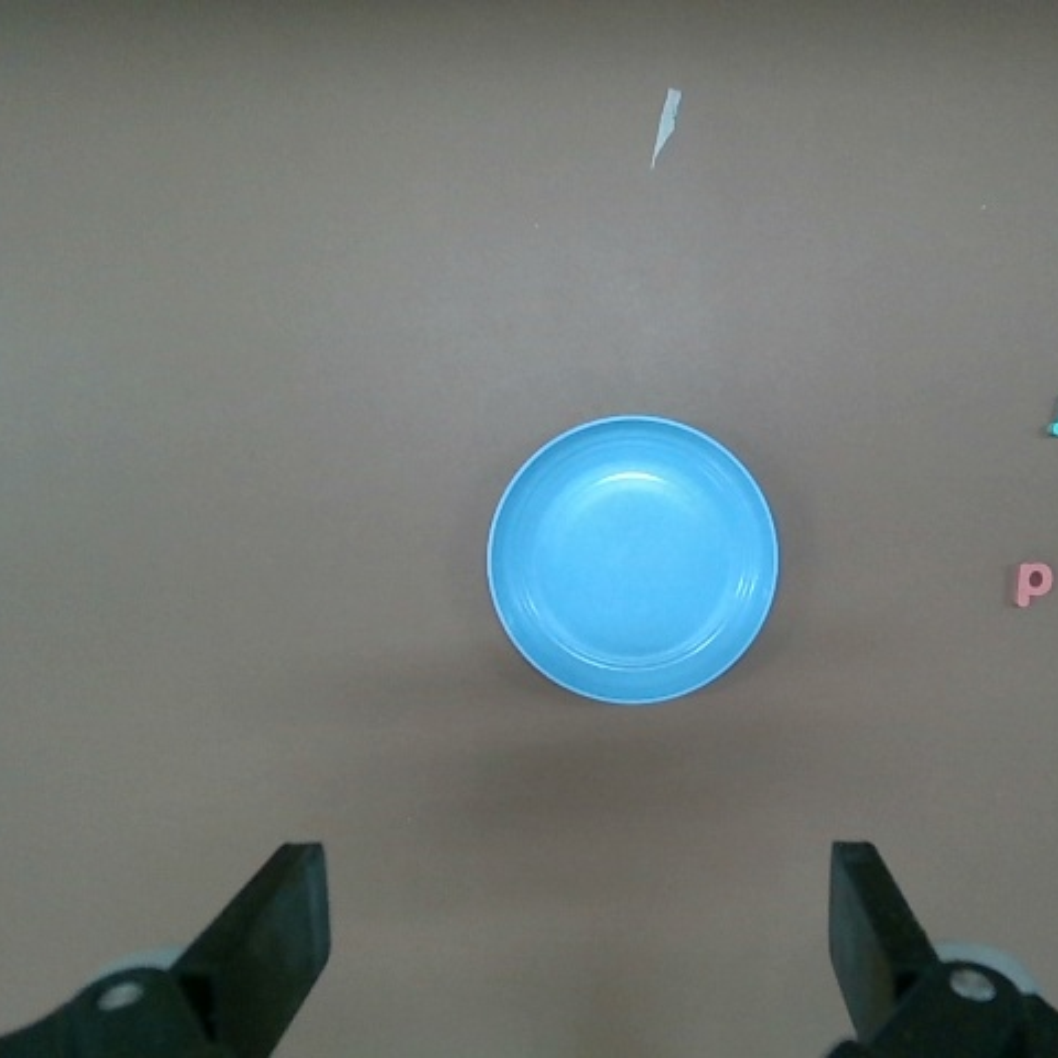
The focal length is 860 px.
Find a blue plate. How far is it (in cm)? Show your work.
Location: (633, 558)
Endpoints: (488, 560), (779, 560)
Span in the image = 779 − 488 = 291 px
True span ≈ 19.8 cm
Depth = focal length × true span / span in the image = 860 × 19.8 / 291 = 58.5 cm
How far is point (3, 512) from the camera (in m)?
0.586
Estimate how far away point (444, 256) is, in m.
0.579
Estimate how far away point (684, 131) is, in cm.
57.7
